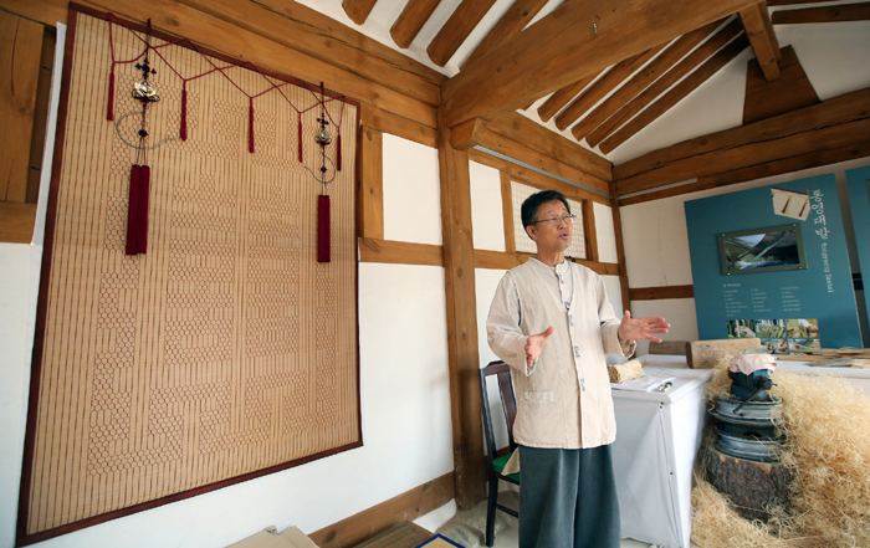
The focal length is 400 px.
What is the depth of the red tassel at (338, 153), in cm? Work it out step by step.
Endpoints: (338, 130), (338, 170)
True size: about 21.6 cm
Size in pixels = 170 - 130 = 40 px
Depth = focal length * true size / size in pixels = 400 * 21.6 / 40 = 216.0 cm
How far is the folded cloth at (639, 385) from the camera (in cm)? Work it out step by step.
Endpoints: (611, 386), (674, 377)
True size: about 35.8 cm
Size in pixels = sqrt((674 - 611)^2 + (386 - 377)^2) = 64 px
Depth = focal length * true size / size in pixels = 400 * 35.8 / 64 = 223.7 cm
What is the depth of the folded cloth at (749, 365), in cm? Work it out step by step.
Endpoints: (729, 364), (776, 363)
True size: about 25.5 cm
Size in pixels = sqrt((776 - 729)^2 + (364 - 363)^2) = 47 px
Depth = focal length * true size / size in pixels = 400 * 25.5 / 47 = 217.0 cm
